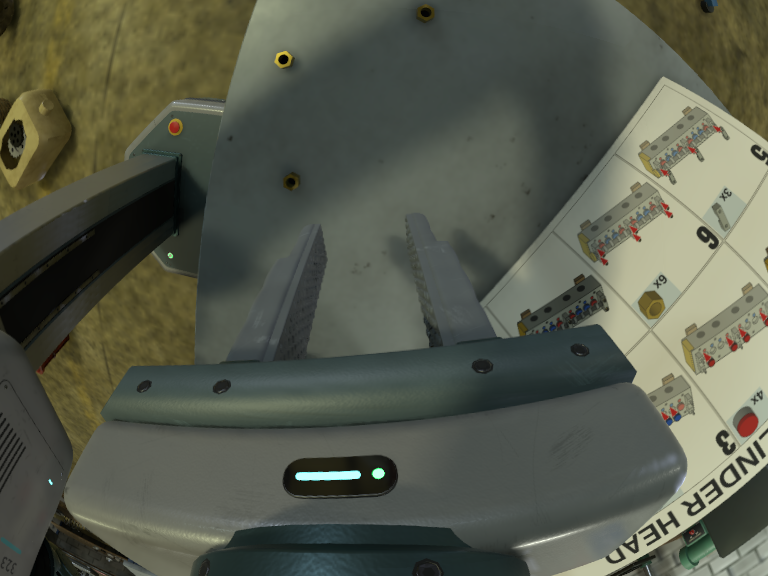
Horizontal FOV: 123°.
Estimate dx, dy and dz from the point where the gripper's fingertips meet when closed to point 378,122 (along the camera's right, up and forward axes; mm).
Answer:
(6, 107, 66)

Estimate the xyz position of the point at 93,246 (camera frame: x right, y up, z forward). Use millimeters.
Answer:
(-585, 84, 547)

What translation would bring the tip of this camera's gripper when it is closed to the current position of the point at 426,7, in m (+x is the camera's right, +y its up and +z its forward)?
(0.044, 0.187, 0.009)

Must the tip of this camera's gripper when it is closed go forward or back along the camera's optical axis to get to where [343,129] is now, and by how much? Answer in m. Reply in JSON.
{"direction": "forward", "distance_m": 0.068}

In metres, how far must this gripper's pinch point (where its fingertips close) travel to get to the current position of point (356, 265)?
0.13

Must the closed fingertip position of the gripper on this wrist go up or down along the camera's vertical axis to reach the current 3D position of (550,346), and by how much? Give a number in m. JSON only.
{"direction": "down", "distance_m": 0.043}

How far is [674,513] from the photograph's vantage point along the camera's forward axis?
18.0 centimetres

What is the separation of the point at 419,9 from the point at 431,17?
0.037 feet

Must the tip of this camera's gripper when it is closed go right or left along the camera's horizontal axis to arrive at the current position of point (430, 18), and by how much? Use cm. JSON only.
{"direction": "right", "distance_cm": 4.7}

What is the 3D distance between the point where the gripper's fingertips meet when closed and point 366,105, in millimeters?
133

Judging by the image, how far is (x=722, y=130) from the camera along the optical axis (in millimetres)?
191

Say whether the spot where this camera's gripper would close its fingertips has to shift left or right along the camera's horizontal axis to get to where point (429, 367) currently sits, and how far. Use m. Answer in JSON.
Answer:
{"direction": "right", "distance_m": 0.021}

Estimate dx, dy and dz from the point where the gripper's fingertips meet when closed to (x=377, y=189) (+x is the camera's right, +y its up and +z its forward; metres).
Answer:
(0.005, 0.056, 0.095)

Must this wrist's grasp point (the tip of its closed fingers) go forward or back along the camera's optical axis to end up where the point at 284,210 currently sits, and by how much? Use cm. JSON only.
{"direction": "forward", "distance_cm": 10.1}

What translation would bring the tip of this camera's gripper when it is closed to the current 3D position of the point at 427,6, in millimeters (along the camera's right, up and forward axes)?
(45, 188, 8)

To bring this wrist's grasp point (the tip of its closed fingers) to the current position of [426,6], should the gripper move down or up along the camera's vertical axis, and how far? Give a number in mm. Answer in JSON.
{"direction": "up", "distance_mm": 188}

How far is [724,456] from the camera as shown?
0.537 feet

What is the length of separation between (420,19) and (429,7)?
13mm

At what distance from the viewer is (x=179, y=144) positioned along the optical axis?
0.82m
